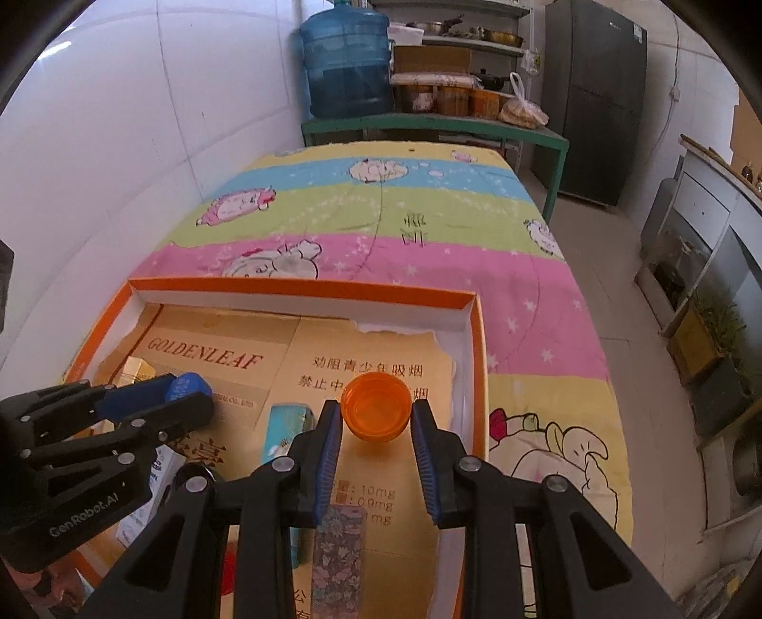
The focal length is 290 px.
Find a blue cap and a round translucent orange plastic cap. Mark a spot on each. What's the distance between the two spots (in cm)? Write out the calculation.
Blue cap: pixel (188, 387), depth: about 13.8 cm
Round translucent orange plastic cap: pixel (376, 412), depth: about 12.4 cm
Offset across the image: about 10.7 cm
Depth offset = 13.8 - 12.4 = 1.4 cm
Distance = sqrt(offset across the image^2 + depth offset^2) = sqrt(10.7^2 + 1.4^2) = 10.8 cm
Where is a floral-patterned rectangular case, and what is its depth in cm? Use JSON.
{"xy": [339, 557], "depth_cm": 9.0}
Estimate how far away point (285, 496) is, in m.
0.070
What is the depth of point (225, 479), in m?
0.124
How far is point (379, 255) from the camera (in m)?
0.240
